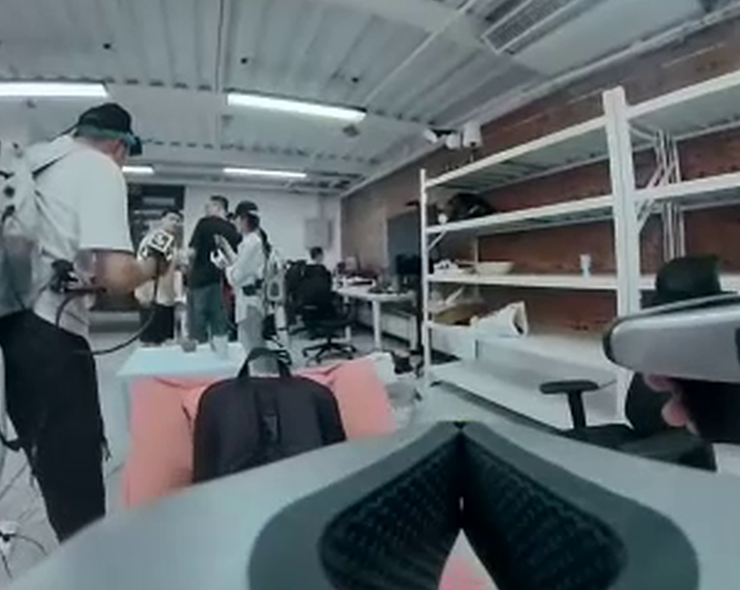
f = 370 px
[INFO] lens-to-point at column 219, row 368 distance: 1.89 m.
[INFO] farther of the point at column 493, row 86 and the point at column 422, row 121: The point at column 422, row 121.
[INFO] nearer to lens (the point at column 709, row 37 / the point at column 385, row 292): The point at column 709, row 37.
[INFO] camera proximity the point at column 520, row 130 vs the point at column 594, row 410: The point at column 594, row 410.
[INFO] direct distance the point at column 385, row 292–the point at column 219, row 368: 3.28 m.
